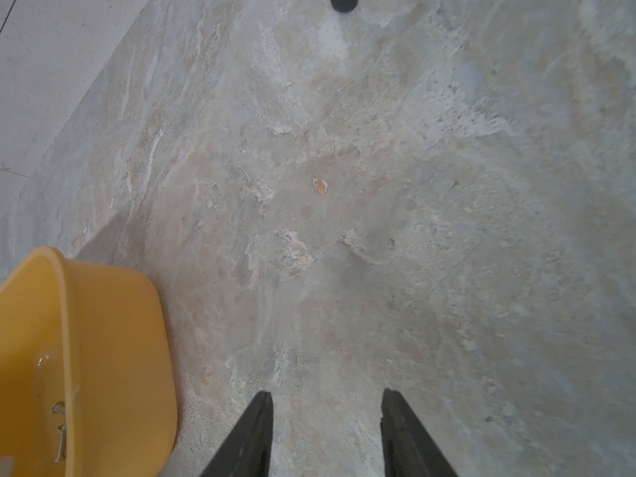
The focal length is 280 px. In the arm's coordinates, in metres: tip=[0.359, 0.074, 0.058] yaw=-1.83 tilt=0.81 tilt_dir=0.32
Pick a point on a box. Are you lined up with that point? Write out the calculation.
Box: at (73, 326)
Where the gripper would land if it went straight down: (373, 374)
Offset right in the picture: about -0.147 m
Offset up in the picture: about 0.019 m
Picture right, in the arm's axes = (cos(yaw), sin(yaw)) = (cos(-1.83), sin(-1.83)) = (-0.256, -0.967)
Picture up, in the arm's axes = (-sin(yaw), cos(yaw)) = (0.967, -0.256)
Move = offset right * picture right + offset up * picture up = -0.147 * (-0.256, -0.967) + 0.019 * (0.967, -0.256) = (0.056, 0.137) m
Target = tip + move = (0.359, 0.074) + (0.056, 0.137) = (0.415, 0.211) m
Length of the move = sqrt(0.056^2 + 0.137^2) = 0.148 m
Lined up (within 0.02 m)? 0.148 >= 0.02, so no
